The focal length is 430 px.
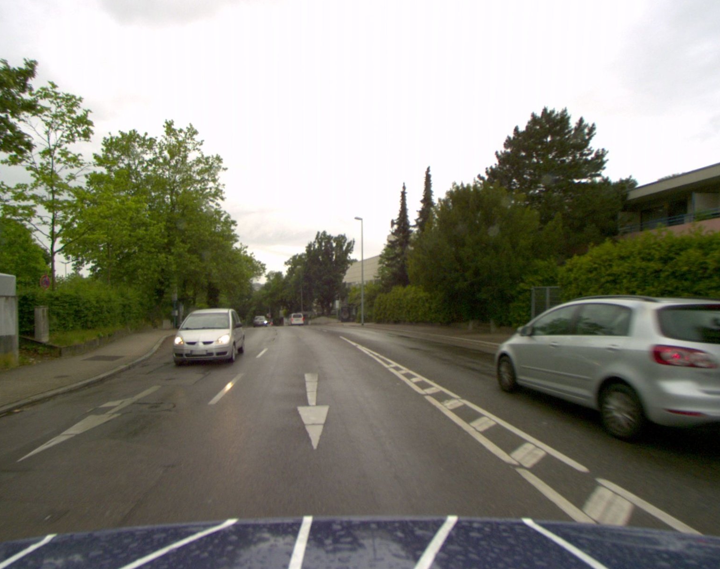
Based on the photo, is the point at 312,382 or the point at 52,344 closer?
the point at 312,382

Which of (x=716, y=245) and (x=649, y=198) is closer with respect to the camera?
(x=716, y=245)

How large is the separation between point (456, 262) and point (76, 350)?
16683 millimetres

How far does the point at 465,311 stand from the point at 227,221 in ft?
68.2

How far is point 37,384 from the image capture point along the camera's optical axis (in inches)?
332

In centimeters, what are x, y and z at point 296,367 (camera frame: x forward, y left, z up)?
(1075, 169, -214)

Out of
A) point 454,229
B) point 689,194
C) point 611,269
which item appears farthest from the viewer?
point 689,194

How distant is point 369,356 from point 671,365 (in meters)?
9.27

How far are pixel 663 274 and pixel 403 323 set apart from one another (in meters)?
25.4

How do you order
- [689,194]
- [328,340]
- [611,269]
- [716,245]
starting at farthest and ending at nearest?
[689,194] > [328,340] > [611,269] > [716,245]

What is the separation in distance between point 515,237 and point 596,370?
15879 millimetres

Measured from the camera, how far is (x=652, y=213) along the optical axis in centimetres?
2805

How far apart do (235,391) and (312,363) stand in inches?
145

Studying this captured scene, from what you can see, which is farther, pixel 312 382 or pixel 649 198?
pixel 649 198

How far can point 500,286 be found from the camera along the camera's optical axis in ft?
65.3

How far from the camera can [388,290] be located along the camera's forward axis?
142ft

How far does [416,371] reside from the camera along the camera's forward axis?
10285 millimetres

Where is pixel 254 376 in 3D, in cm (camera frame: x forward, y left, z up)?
(968, 253, -215)

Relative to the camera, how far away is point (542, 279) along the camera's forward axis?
19663 millimetres

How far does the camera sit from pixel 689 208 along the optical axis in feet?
82.6

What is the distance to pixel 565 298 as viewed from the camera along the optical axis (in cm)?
1691

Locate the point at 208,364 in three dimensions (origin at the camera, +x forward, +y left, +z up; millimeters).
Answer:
(11370, 4255, -2235)

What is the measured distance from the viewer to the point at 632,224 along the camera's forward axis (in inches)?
1106
